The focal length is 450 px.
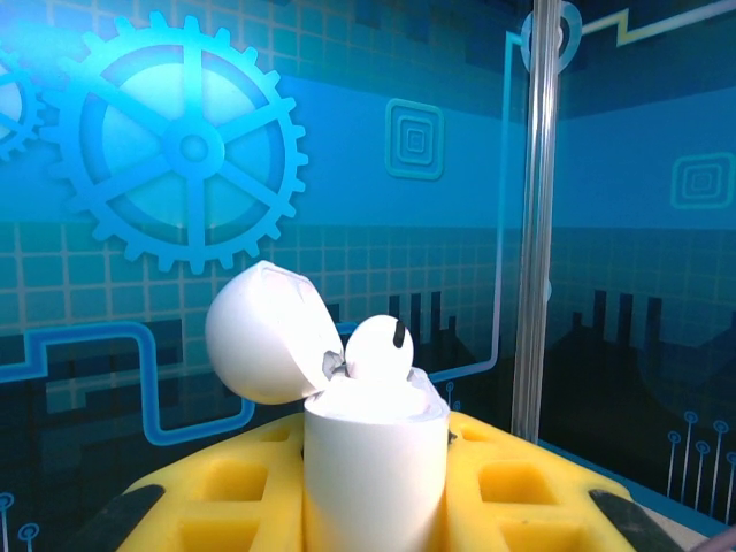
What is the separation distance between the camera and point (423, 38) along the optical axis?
682 mm

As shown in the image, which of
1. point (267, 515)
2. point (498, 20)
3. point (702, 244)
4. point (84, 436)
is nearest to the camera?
point (267, 515)

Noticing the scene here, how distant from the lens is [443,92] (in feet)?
2.335

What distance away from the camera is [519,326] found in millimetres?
863

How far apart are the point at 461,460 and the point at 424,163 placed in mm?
676

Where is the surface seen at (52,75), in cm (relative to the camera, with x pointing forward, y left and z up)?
(43.7, 31.1, 19.7)

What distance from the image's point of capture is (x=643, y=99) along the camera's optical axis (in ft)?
2.245

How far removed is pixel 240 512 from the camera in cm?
5.4

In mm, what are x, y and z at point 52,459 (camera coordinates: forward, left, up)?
(463, 330, -192)

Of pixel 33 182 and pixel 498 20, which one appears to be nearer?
pixel 33 182

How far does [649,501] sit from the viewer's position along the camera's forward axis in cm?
68.4

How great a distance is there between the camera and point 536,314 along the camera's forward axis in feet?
2.755

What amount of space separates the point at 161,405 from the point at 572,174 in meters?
0.737

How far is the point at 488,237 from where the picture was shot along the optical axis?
0.797 meters

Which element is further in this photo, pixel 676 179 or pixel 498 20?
pixel 498 20

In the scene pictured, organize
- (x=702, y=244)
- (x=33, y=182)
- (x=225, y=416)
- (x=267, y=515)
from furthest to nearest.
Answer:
1. (x=702, y=244)
2. (x=225, y=416)
3. (x=33, y=182)
4. (x=267, y=515)

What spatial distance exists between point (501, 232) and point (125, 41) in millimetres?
632

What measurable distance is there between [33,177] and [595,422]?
0.877m

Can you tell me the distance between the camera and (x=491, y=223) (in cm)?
79.9

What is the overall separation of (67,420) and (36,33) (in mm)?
388

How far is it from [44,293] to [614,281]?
0.789 metres

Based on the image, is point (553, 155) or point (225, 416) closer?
point (225, 416)

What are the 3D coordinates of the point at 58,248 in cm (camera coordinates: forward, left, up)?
(45.2, 31.6, 2.7)
